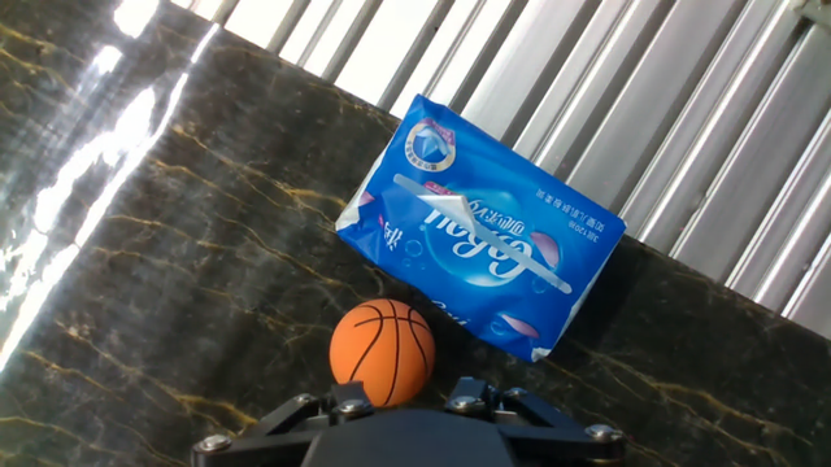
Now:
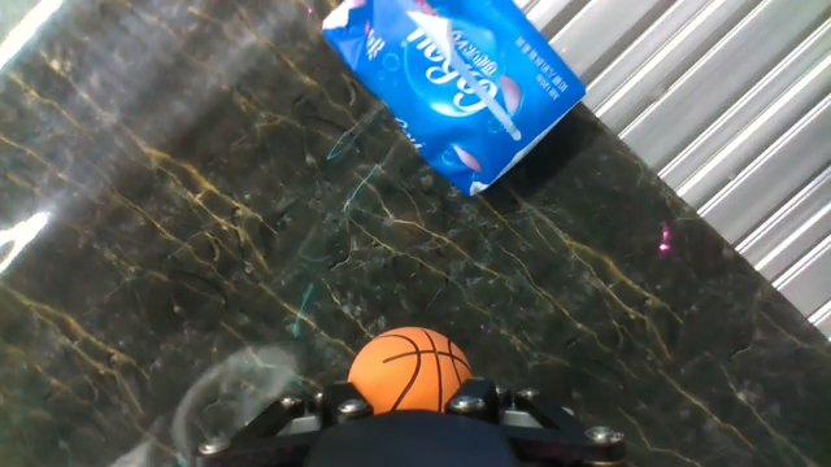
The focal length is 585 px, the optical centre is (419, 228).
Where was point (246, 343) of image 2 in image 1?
out of view
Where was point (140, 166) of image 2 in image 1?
[174, 416]
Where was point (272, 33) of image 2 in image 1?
[285, 245]
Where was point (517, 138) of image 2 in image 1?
[567, 290]
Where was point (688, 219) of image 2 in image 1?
[777, 326]
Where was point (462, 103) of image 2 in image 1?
[499, 270]
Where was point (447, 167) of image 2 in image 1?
[499, 338]
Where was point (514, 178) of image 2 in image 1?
[575, 329]
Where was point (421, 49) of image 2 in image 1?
[442, 229]
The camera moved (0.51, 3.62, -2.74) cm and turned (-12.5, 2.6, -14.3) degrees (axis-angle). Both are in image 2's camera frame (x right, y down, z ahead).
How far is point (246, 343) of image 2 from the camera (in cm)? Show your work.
In image 1: out of view, so can't triangulate
Estimated depth ≈ 43.1 cm
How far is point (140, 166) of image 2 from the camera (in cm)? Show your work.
In image 1: (174, 416)
Lens distortion: small
With the camera's turn undone = (174, 416) rotated by (12.5, -2.6, 14.3) degrees = (128, 219)
Shift in y = 219 − 166 = 53 px
Pixels from centre = 219 − 228 = -9 px
Depth = (focal length × move down − pixels from centre × move ahead) ÷ shift = (585 × 3.62 − (-9) × (-2.74)) ÷ 53 = (2117.7 − 24.66) ÷ 53 = 2093.04 ÷ 53 = 39.5 cm
